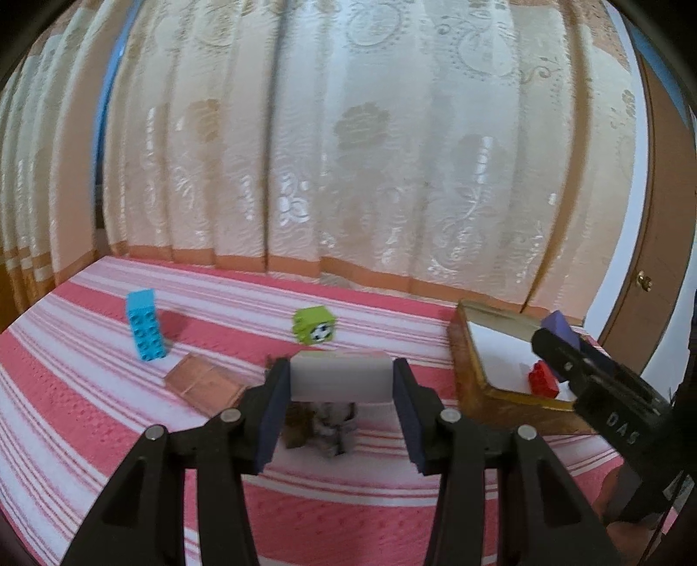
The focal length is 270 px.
Question: pale block visible?
Answer: Yes.

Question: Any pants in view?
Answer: No.

Question: Does this frame include the blue brick?
Answer: Yes.

